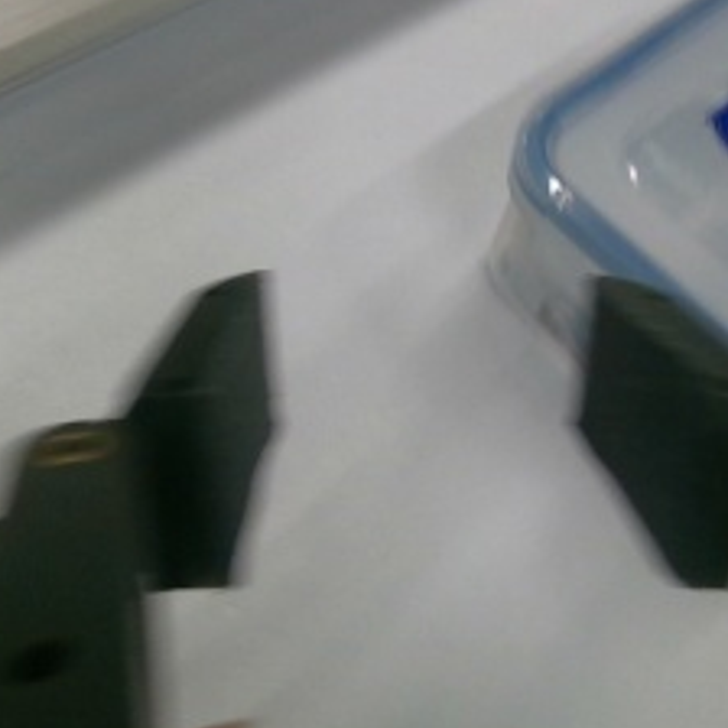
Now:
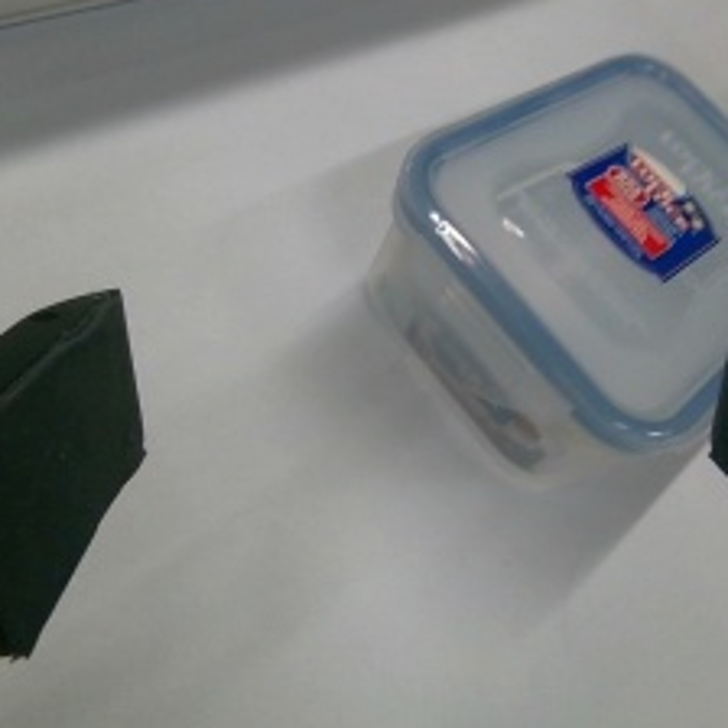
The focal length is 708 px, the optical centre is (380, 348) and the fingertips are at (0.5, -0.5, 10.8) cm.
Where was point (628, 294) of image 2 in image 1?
out of view
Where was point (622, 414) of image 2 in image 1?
out of view
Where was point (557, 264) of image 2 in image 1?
[707, 230]
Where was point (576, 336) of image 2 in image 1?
out of view
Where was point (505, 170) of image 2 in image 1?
[633, 123]
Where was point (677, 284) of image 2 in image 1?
out of view
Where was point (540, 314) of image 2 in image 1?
[691, 289]
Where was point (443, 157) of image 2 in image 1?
[561, 122]
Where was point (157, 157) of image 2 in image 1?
[256, 159]
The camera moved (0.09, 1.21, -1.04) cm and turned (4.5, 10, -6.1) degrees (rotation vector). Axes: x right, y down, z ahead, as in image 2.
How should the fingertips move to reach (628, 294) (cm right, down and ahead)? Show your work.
Match in image 1: out of view, so can't triangulate
Depth ≈ 16.4 cm
Right of the camera = (x - centre x) · depth / focal length = (628 - 380) · 16.4 / 708 = 5.7 cm
Down from the camera = (y - centre y) · depth / focal length = (294 - 348) · 16.4 / 708 = -1.3 cm
Offset = (right, down, depth) - fingertips = (5.7, -1.3, 16.4) - (0.5, -0.5, 10.8) = (5.2, -0.8, 5.6) cm
Would the fingertips close on that exact spot? no
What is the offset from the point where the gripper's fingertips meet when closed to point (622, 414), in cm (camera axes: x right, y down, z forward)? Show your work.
Match in image 1: out of view, so can't triangulate
Depth ≈ 14.9 cm
Right of the camera = (x - centre x) · depth / focal length = (622 - 380) · 14.9 / 708 = 5.1 cm
Down from the camera = (y - centre y) · depth / focal length = (414 - 348) · 14.9 / 708 = 1.4 cm
Offset = (right, down, depth) - fingertips = (5.1, 1.4, 14.9) - (0.5, -0.5, 10.8) = (4.6, 1.9, 4.1) cm
Would the fingertips close on that exact spot? no
